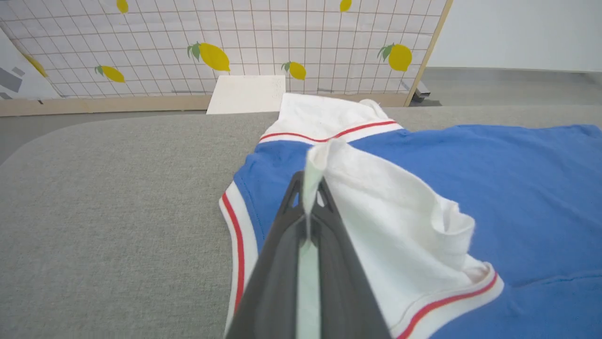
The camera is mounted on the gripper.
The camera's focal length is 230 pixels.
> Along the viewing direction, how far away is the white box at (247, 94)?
69.2 centimetres
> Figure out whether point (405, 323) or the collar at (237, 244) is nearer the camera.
point (405, 323)
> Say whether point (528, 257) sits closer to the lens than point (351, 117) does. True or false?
true
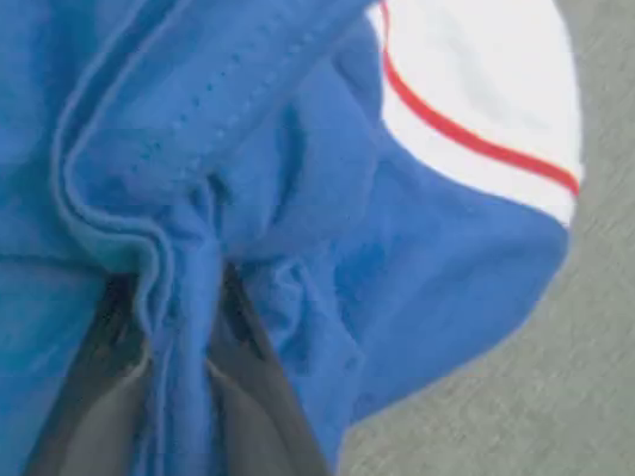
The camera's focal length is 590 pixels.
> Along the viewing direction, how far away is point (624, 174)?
22.1 centimetres
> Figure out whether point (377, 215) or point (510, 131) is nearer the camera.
point (377, 215)
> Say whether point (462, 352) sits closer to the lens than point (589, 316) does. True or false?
true
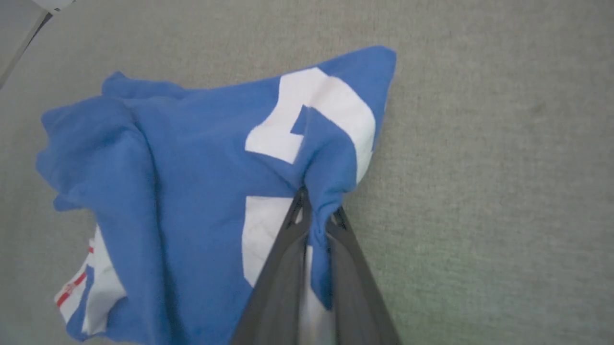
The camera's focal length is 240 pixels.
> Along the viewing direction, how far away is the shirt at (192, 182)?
13.9 centimetres
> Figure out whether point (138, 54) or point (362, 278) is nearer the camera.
point (362, 278)
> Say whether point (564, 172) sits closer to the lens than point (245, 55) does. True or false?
true
